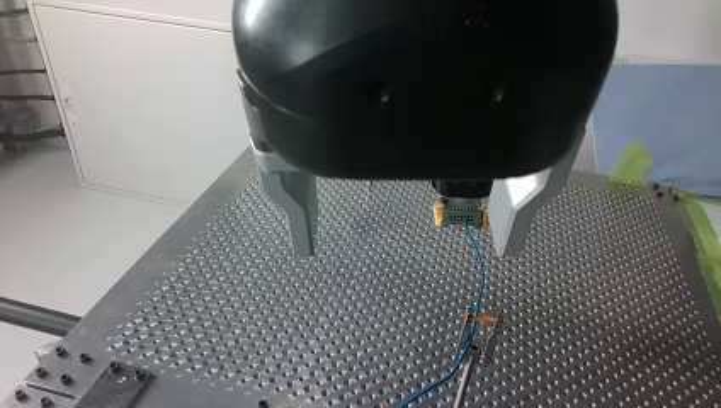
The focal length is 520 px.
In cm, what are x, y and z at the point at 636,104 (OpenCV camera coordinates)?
(63.5, -27.2, 121.9)

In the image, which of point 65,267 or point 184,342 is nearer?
point 184,342

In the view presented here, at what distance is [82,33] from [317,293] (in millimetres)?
1450

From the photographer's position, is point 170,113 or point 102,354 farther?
point 170,113

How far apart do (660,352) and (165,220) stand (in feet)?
5.661

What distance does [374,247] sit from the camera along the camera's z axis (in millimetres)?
784

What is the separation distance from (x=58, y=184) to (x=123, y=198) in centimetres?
29.0

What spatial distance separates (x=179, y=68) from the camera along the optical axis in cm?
164.8

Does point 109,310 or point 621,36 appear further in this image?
point 621,36

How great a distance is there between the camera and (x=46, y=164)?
219.2 cm

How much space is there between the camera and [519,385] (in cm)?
59.4

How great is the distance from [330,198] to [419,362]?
1.202 feet

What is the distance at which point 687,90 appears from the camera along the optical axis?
122.4cm

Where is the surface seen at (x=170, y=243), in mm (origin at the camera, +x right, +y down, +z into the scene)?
(-284, 35, 752)

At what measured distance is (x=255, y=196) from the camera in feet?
2.859

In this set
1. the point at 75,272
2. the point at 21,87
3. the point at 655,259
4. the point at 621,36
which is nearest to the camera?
the point at 655,259

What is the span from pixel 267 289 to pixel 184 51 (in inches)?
46.71

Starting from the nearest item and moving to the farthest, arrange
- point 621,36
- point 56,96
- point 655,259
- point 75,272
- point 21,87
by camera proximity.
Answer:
point 655,259
point 621,36
point 75,272
point 56,96
point 21,87

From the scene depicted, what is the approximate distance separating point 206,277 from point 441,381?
13.46 inches

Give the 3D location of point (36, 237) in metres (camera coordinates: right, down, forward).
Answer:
(-1.154, 0.059, 1.813)

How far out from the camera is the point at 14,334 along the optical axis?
152.5cm

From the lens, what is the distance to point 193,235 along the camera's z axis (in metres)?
0.774

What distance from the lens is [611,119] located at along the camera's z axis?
1.194m
